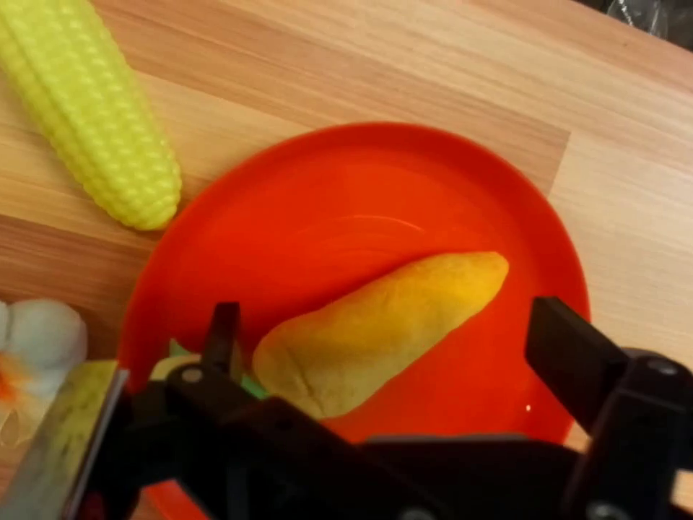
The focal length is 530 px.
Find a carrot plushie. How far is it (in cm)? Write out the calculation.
Location: (376, 335)
Opposite edges: (265, 391), (505, 279)
Apparent span = √((505 − 265)² + (391 − 279)²) = 265 px
True span ≈ 10.5 cm
Distance from the camera = focal length × true span / apparent span = 530 × 10.5 / 265 = 21.0 cm
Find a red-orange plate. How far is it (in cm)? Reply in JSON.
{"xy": [341, 180], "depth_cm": 20.3}
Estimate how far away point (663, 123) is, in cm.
23.0
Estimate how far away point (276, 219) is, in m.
0.201
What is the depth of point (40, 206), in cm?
19.0
